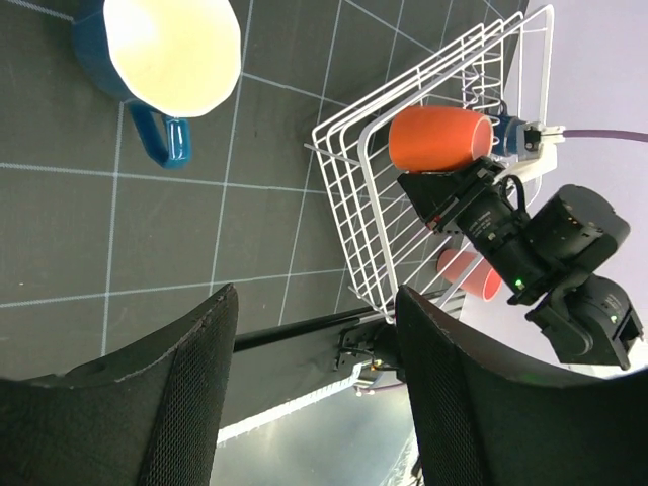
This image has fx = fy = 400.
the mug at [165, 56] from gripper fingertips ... 17.5 cm.
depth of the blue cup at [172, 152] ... 25.7 cm.
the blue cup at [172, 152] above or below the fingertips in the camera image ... Above.
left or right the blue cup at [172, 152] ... Left.
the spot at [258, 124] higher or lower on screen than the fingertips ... Higher.
